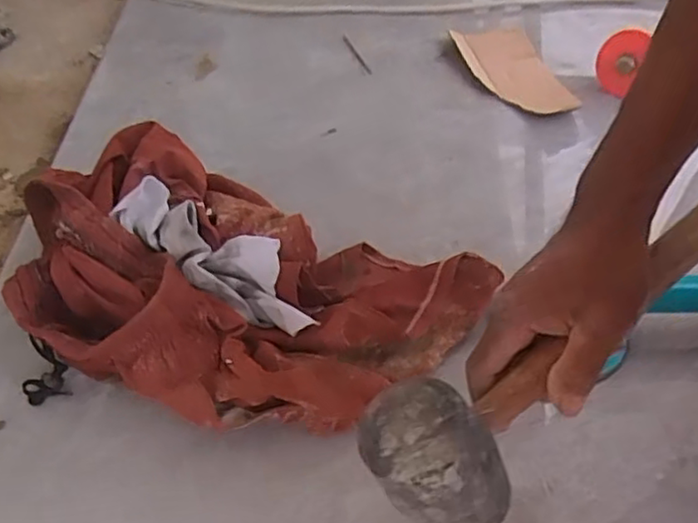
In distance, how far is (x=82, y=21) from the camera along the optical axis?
3.474 ft

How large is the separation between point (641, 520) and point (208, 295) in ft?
1.261

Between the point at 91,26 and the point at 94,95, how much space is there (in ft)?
0.873

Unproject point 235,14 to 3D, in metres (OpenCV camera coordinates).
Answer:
(-0.174, -0.374, 1.021)

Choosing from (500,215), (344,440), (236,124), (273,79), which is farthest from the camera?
(273,79)

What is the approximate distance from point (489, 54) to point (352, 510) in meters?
0.679

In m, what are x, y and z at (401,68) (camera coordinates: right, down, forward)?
(0.068, -0.258, 0.922)

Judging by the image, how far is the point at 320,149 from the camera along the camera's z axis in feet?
2.643

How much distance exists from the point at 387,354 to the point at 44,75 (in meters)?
0.745

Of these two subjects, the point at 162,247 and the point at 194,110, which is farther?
the point at 194,110

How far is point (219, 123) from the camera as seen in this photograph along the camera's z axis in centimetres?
83.7

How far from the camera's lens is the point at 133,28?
960 mm

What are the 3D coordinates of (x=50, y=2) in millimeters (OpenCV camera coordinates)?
(-503, -434, 1102)

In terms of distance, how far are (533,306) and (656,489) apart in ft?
0.809

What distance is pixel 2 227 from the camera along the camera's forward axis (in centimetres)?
77.0

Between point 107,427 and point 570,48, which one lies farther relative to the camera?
point 570,48

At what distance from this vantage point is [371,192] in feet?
2.488

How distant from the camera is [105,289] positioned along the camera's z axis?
0.553 meters

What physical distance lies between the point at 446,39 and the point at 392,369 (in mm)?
561

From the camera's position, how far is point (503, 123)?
32.93 inches

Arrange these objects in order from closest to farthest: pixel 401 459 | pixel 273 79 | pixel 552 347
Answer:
pixel 401 459, pixel 552 347, pixel 273 79

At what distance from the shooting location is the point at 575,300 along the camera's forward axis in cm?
38.3

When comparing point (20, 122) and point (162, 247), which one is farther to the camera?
point (20, 122)
